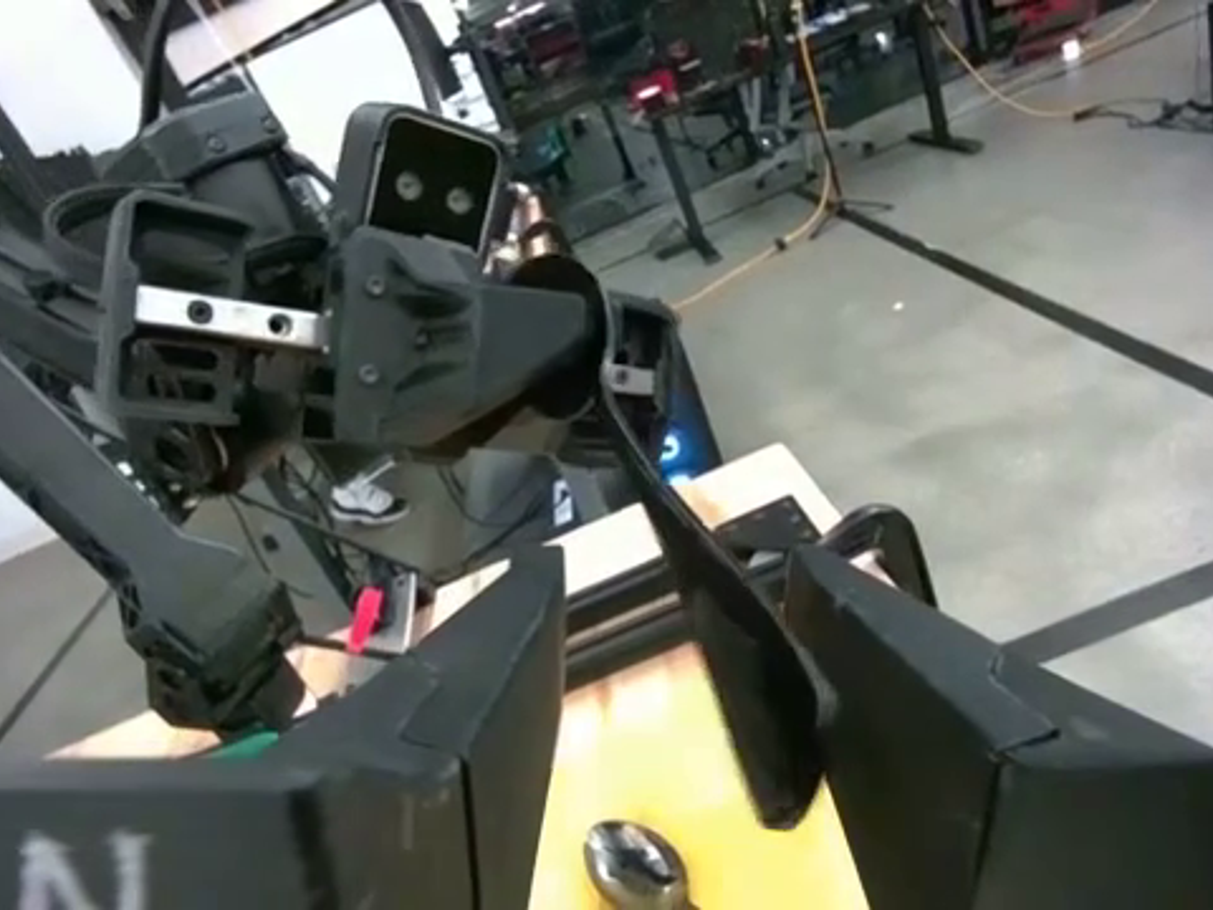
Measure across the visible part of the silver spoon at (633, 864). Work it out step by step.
Real span ≈ 4.4 cm
Edge pixels: (587, 864), (683, 864)
Span in the image = 683 - 587 = 96 px
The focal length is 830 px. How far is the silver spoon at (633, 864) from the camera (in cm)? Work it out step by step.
Distance = focal length * real span / span in the image = 830 * 4.4 / 96 = 38.0 cm
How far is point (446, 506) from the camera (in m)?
2.97
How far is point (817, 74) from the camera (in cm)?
392.3
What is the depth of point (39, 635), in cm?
330.0
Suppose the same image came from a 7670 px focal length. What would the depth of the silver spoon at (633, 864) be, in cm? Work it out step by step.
Distance = focal length * real span / span in the image = 7670 * 4.4 / 96 = 351.5 cm
